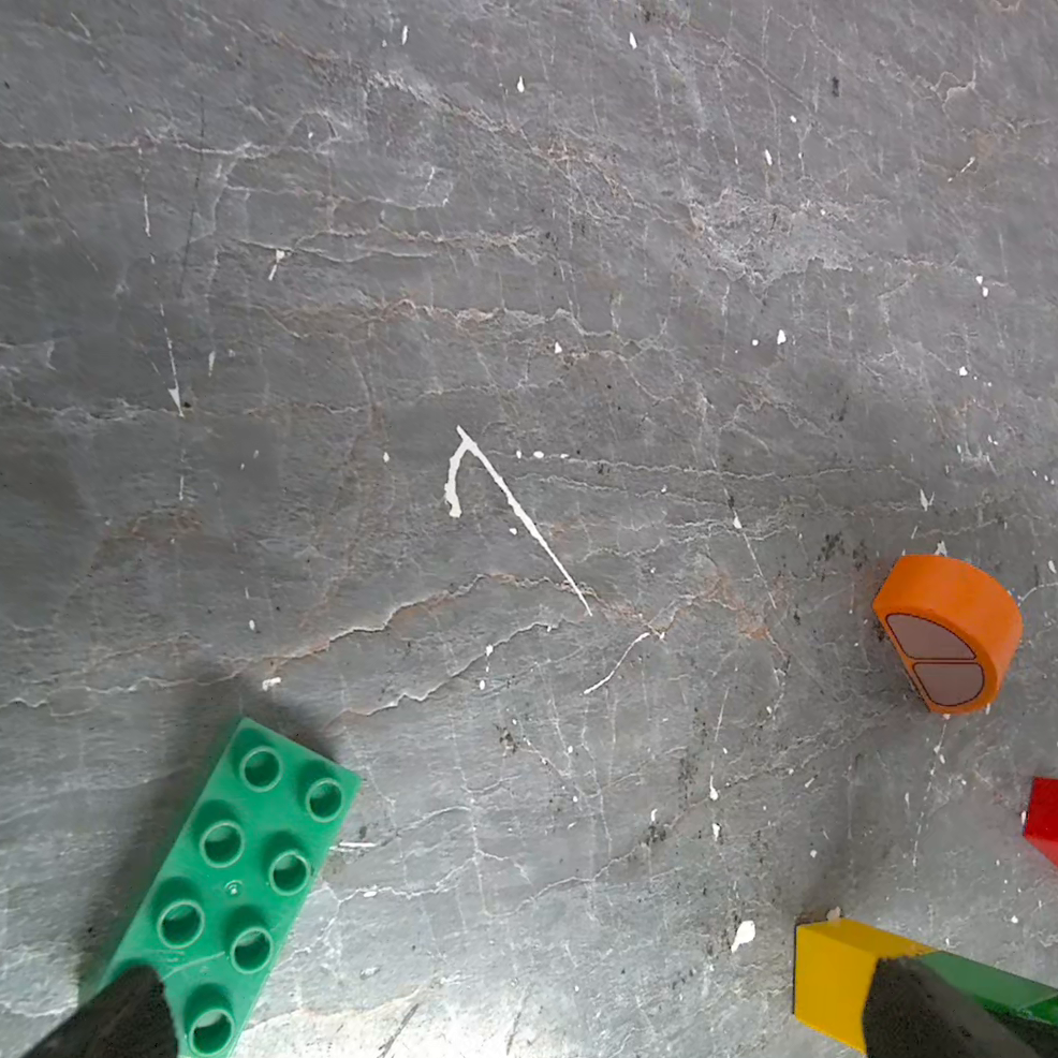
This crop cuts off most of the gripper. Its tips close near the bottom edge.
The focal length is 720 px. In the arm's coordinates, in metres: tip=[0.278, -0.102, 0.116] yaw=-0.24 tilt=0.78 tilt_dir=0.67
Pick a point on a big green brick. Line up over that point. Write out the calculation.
Big green brick: pixel (235, 883)
Going straight down, the gripper lands at: (312, 863)
Error right in the picture ≈ -0.022 m
Error up in the picture ≈ 0.001 m
Picture right, in the arm's axes = (cos(yaw), sin(yaw)) = (cos(-0.24), sin(-0.24)) = (0.971, -0.238)
Picture up, in the arm's axes = (-sin(yaw), cos(yaw)) = (0.238, 0.971)
Move = error right × picture right + error up × picture up = -0.022 × (0.971, -0.238) + 0.001 × (0.238, 0.971) = (-0.021, 0.006) m
Target = tip + move = (0.278, -0.102) + (-0.021, 0.006) = (0.257, -0.096) m
Distance to move = √((-0.021)² + 0.006²) = 0.022 m
Lined up before moving (within 0.02 m)? 0.022 ≥ 0.02, so no
